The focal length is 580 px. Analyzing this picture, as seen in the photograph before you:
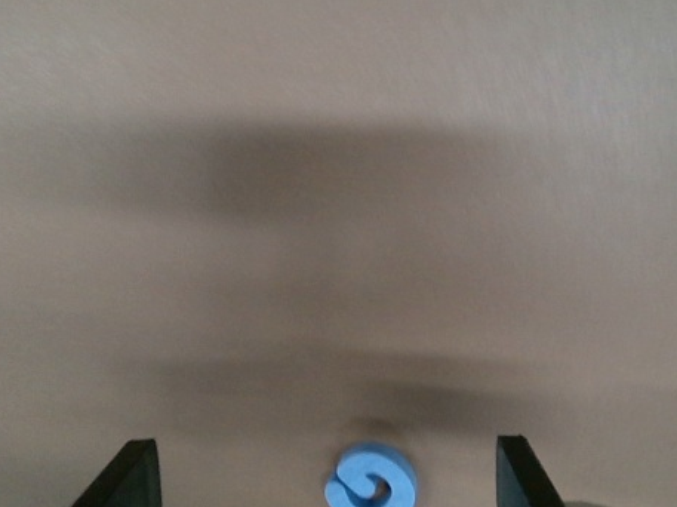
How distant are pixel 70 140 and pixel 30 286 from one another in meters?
0.059

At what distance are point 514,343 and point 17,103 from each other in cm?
19.6

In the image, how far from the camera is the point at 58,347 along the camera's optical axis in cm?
22.6

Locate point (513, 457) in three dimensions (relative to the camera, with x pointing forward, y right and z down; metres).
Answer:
(0.134, 0.041, 0.048)

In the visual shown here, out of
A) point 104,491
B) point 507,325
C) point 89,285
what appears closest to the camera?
point 104,491

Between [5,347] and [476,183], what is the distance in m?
0.191

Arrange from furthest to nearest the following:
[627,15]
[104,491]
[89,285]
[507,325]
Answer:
[89,285], [507,325], [627,15], [104,491]

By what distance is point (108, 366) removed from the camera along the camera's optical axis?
0.224 meters

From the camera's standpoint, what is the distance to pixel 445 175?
187mm

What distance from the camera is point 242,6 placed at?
0.614 ft

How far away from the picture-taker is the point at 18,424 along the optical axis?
23.7 centimetres

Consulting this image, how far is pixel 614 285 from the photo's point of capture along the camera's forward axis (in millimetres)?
184

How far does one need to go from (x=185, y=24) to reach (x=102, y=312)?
0.109 m

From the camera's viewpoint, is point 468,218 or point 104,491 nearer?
point 104,491

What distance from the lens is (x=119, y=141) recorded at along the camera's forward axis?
20.5 cm

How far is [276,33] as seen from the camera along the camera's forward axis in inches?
7.36

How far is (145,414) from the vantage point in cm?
22.5

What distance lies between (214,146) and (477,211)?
9.2 centimetres

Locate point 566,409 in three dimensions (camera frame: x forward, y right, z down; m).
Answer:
(0.195, 0.079, 0.054)

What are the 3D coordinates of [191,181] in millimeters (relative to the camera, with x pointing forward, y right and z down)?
(203, -51, -25)

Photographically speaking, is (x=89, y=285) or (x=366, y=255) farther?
(x=89, y=285)

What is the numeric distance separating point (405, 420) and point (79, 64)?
0.559ft

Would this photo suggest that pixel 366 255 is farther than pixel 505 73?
Yes
